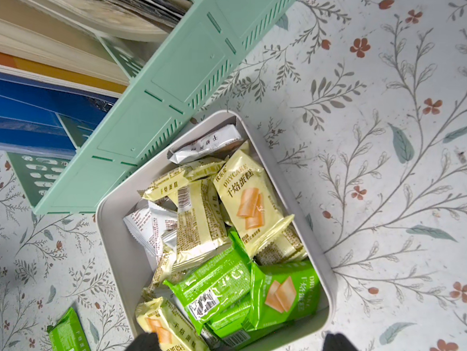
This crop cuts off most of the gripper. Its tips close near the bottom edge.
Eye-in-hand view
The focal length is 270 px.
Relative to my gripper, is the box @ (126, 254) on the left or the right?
Left.
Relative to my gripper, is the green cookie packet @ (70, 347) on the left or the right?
Left.
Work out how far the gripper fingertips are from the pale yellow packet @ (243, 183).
~14.8 cm.
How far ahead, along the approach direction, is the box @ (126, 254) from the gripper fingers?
~17.2 cm.
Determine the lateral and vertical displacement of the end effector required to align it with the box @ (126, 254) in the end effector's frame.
Left by 13.1 cm and down by 9.9 cm.
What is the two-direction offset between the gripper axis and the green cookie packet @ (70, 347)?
Left by 22.1 cm and down by 22.6 cm.
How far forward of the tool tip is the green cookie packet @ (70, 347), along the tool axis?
~15.8 cm.
